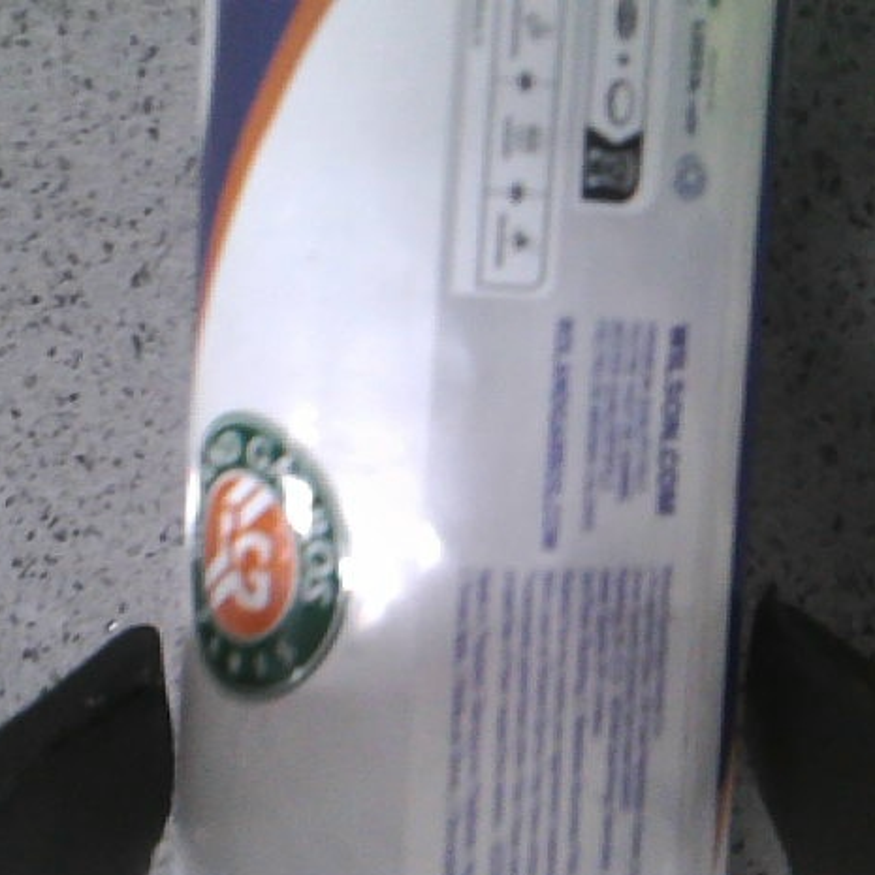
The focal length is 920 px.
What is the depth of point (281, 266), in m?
0.09
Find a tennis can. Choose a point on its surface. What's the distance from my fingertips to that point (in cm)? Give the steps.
Where the fingertips would meet: at (463, 684), depth ~ 11.7 cm
Tennis can: at (475, 454), depth ~ 9.0 cm
Ahead = object depth - fingertip depth = 9.0 - 11.7 = -2.7 cm
Right of the fingertips ~ 0.0 cm
Down from the fingertips ~ -3.0 cm
Straight-line distance = sqrt(ahead**2 + right**2 + down**2) = sqrt((-2.7)**2 + 0.0**2 + (-3.0)**2) = 4.0 cm
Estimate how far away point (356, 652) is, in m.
0.09
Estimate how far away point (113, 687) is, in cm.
9.6
